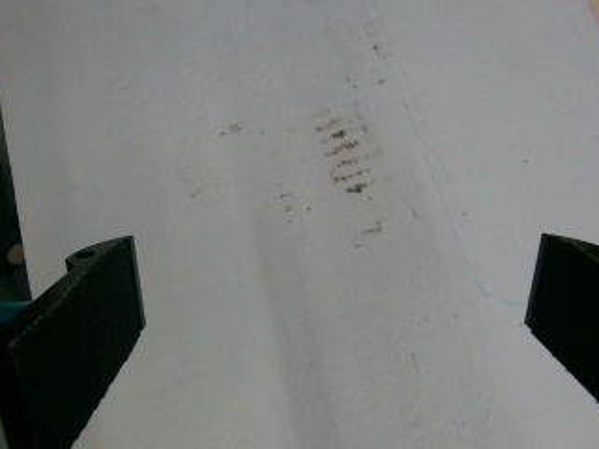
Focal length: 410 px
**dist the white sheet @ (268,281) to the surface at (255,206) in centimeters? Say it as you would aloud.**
Six centimetres

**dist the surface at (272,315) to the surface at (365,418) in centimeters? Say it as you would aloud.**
Nine centimetres

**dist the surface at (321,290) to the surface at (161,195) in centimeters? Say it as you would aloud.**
Thirteen centimetres

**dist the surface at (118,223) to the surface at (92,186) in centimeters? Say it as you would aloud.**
Three centimetres

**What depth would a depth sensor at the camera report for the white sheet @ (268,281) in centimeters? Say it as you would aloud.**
Twenty-nine centimetres

